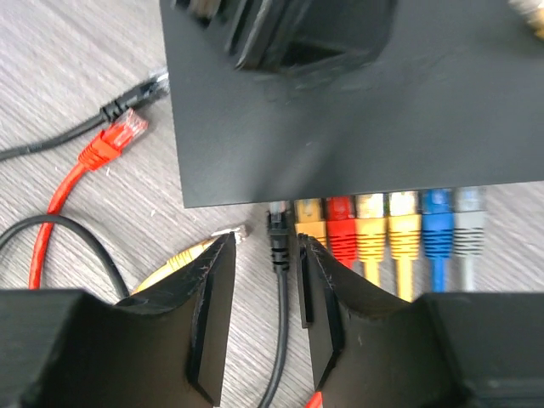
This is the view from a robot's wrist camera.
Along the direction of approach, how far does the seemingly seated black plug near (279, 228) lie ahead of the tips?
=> 15 mm
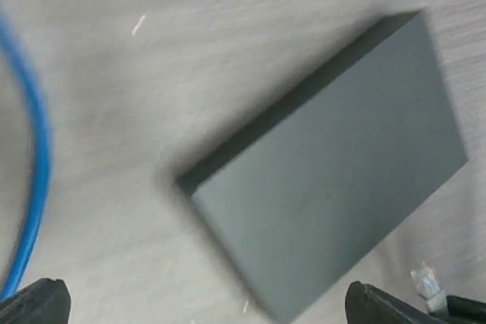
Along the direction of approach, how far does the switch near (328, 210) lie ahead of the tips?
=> 92 mm
